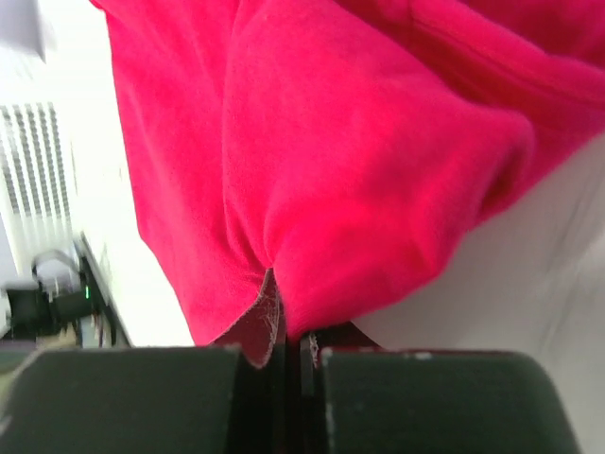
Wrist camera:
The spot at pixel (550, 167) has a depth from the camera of 8.8cm.
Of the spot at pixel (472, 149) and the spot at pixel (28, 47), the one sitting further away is the spot at pixel (28, 47).
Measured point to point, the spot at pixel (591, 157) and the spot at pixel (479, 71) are 3.3cm apart.
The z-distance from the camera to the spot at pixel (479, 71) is 9.4cm.
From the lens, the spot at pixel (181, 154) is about 19.3cm away.
